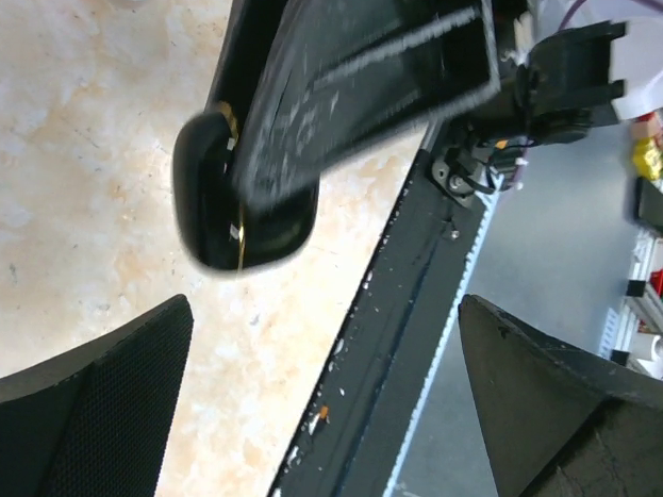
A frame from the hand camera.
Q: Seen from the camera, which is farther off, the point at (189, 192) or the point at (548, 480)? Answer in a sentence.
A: Given the point at (189, 192) and the point at (548, 480), the farther one from the lens is the point at (189, 192).
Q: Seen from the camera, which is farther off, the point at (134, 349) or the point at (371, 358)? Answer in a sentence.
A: Given the point at (134, 349) and the point at (371, 358), the farther one from the lens is the point at (371, 358).
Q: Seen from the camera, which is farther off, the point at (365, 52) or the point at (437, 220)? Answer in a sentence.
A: Given the point at (365, 52) and the point at (437, 220), the farther one from the lens is the point at (437, 220).
